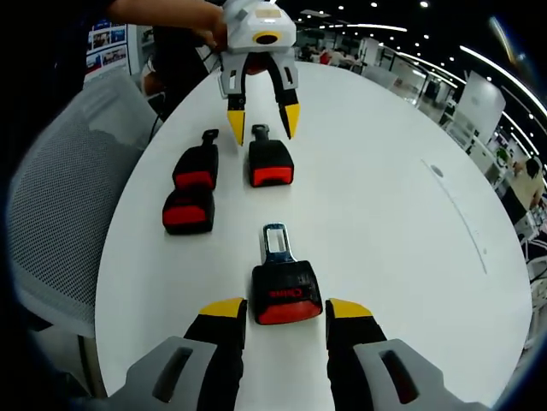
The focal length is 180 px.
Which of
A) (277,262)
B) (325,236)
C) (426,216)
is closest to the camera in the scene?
(277,262)

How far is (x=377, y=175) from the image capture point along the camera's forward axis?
253 mm

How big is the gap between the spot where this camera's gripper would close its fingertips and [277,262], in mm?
28

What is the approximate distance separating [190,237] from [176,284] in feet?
0.168

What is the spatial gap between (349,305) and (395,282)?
0.357 feet

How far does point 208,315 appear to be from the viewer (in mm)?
78

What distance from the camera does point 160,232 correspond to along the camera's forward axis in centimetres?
16.9

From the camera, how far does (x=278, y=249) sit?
0.160 meters

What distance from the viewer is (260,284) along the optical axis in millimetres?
124

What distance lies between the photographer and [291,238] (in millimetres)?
179

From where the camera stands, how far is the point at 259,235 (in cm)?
17.8

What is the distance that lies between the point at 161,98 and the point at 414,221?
1.964 m

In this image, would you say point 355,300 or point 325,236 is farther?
point 325,236

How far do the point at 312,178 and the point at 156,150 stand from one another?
0.894ft

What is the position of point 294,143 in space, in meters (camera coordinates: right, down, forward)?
(0.024, -0.112, 0.281)

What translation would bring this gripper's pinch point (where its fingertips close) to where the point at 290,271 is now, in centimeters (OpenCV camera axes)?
(0.4, -1.8, 0.6)

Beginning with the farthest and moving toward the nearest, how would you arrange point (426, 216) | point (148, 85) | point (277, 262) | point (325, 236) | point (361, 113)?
point (148, 85) → point (361, 113) → point (426, 216) → point (325, 236) → point (277, 262)

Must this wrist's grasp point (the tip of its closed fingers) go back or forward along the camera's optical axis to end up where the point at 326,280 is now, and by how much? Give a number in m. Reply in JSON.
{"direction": "forward", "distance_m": 0.030}

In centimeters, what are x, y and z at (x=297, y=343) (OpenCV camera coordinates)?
(1.5, 10.8, 12.0)

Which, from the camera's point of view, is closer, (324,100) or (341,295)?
(341,295)

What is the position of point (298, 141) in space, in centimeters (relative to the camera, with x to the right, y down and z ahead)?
(3.2, -11.7, 28.5)

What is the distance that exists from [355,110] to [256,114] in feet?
0.965

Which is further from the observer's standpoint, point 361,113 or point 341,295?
point 361,113

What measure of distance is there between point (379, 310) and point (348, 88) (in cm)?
81.0

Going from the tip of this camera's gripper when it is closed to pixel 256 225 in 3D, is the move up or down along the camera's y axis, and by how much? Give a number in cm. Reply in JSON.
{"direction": "up", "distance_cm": 4.8}

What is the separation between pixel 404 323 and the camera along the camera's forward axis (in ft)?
0.417

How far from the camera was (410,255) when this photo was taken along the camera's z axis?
174 mm
